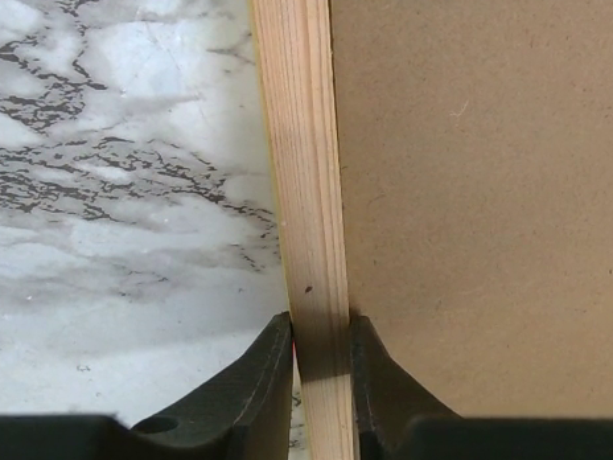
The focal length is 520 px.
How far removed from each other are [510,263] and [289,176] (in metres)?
0.07

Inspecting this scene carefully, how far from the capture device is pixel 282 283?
15.2cm

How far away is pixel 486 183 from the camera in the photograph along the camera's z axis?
139 millimetres

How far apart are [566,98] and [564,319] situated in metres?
0.07

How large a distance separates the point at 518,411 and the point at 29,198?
16.8cm

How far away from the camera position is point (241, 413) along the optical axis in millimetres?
78

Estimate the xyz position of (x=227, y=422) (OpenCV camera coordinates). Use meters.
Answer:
(-0.011, 0.027, 0.073)

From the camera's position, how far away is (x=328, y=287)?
0.457ft

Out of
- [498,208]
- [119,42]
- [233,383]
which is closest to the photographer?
[233,383]

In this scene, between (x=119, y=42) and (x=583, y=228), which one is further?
(x=583, y=228)

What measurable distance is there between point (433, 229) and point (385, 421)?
0.08m

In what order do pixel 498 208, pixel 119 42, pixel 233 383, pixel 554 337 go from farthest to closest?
1. pixel 554 337
2. pixel 498 208
3. pixel 119 42
4. pixel 233 383

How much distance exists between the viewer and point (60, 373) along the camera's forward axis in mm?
157

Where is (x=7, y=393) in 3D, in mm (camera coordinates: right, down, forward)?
(-89, 49, 157)

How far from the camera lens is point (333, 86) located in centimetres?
12.4

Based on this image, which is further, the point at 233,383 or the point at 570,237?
the point at 570,237

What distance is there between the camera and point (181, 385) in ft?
0.54

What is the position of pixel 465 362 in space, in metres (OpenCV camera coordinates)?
(0.053, 0.044, 0.165)

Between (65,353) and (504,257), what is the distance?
13.2 centimetres

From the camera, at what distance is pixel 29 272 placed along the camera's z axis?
0.464 feet

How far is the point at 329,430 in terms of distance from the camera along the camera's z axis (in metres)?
0.16

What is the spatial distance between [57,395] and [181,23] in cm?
11.5

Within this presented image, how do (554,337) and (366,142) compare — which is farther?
(554,337)
